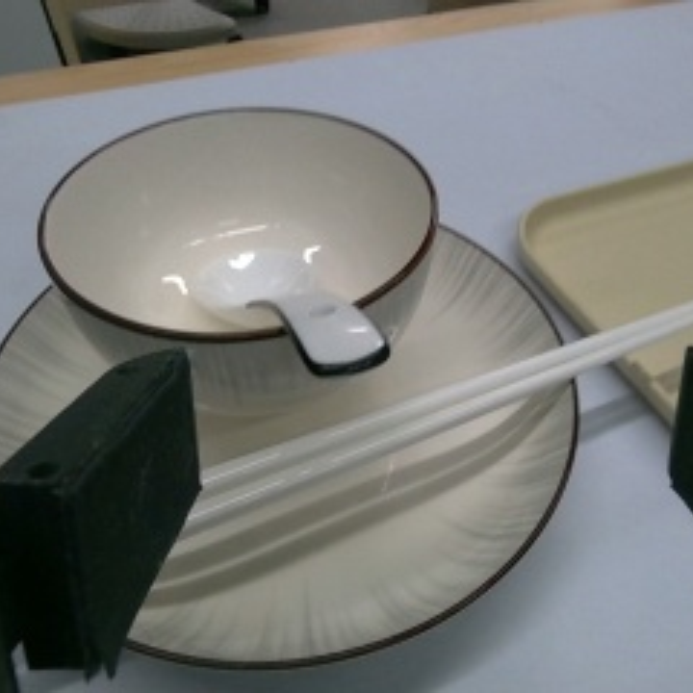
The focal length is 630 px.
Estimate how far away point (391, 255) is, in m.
0.21
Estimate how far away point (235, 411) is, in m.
0.18
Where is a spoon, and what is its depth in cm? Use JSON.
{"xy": [261, 281], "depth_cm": 22.6}
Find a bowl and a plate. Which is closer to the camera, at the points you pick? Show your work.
Bowl: pixel (226, 186), depth ≈ 22.3 cm
Plate: pixel (345, 567), depth ≈ 17.8 cm
Compare the depths: 17.8 < 22.3
Closer to the camera: plate
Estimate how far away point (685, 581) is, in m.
0.18
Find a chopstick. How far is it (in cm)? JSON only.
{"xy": [330, 451], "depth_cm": 19.1}
